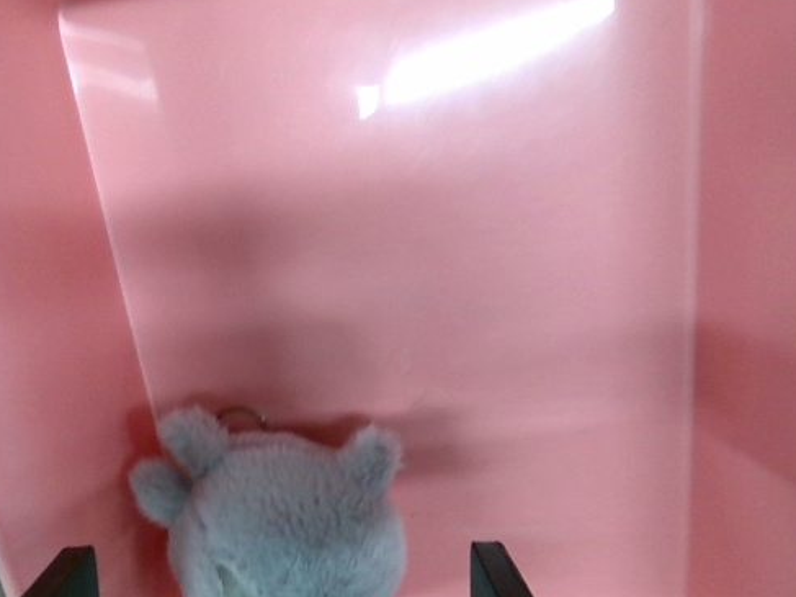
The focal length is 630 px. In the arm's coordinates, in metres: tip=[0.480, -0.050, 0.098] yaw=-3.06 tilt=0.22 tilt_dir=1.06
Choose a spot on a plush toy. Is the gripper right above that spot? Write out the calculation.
Plush toy: pixel (286, 542)
Where the gripper would land: (326, 398)
Error right in the picture ≈ -0.007 m
Error up in the picture ≈ -0.027 m
Picture right, in the arm's axes = (cos(yaw), sin(yaw)) = (cos(-3.06), sin(-3.06)) = (-0.997, -0.082)
Picture up, in the arm's axes = (-sin(yaw), cos(yaw)) = (0.082, -0.997)
Move = error right * picture right + error up * picture up = -0.007 * (-0.997, -0.082) + (-0.027) * (0.082, -0.997) = (0.005, 0.027) m
New position = tip + move = (0.480, -0.050) + (0.005, 0.027) = (0.485, -0.023) m
Distance to move = sqrt(0.005^2 + 0.027^2) = 0.027 m
Lined up (within 0.02 m)? 0.027 >= 0.02, so no
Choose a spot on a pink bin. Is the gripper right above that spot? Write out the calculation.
Pink bin: pixel (494, 192)
Where the gripper would land: (326, 398)
Error right in the picture ≈ 0.062 m
Error up in the picture ≈ 0.083 m
Picture right, in the arm's axes = (cos(yaw), sin(yaw)) = (cos(-3.06), sin(-3.06)) = (-0.997, -0.082)
Picture up, in the arm's axes = (-sin(yaw), cos(yaw)) = (0.082, -0.997)
Move = error right * picture right + error up * picture up = 0.062 * (-0.997, -0.082) + 0.083 * (0.082, -0.997) = (-0.055, -0.088) m
New position = tip + move = (0.480, -0.050) + (-0.055, -0.088) = (0.425, -0.138) m
Distance to move = sqrt((-0.055)^2 + (-0.088)^2) = 0.104 m
Lined up (within 0.02 m)? 0.104 >= 0.02, so no
